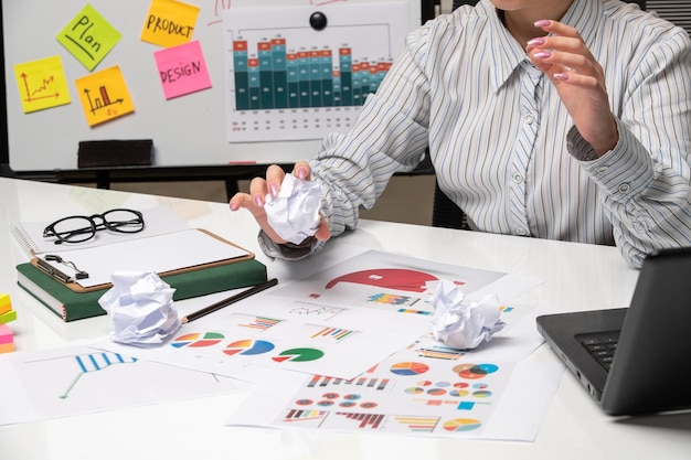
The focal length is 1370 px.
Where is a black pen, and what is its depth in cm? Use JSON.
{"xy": [229, 301], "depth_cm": 137.1}
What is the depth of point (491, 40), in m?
1.708
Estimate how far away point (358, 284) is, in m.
1.429
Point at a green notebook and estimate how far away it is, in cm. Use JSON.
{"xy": [180, 282], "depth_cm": 139.2}
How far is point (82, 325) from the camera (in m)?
1.333
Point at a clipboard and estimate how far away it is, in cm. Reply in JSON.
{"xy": [161, 273], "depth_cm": 141.2}
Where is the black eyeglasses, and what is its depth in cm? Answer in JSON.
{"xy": [92, 225], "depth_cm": 157.6}
